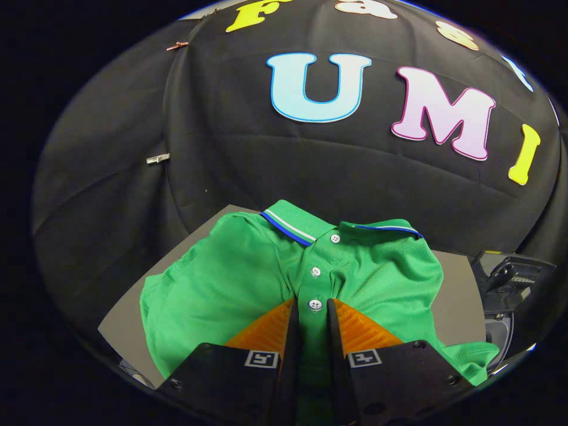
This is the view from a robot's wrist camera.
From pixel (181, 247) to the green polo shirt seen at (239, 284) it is 14 cm.
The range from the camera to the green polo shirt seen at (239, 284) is 15 cm.
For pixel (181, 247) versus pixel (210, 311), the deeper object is pixel (181, 247).
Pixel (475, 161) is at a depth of 40 cm.
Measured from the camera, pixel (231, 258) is 17 cm away.
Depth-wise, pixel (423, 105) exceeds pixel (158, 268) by 19 cm.
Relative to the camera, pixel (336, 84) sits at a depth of 46 cm.
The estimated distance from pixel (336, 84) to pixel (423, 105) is 28 cm.
